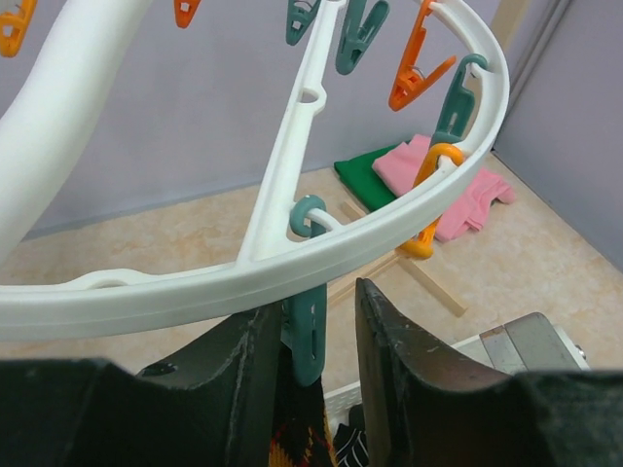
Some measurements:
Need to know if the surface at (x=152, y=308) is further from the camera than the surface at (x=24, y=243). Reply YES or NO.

NO

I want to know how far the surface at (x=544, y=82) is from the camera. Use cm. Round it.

85 cm

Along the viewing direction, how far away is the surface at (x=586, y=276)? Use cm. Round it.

72 cm

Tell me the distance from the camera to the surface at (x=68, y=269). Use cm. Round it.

61 cm

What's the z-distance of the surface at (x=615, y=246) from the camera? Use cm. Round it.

81 cm

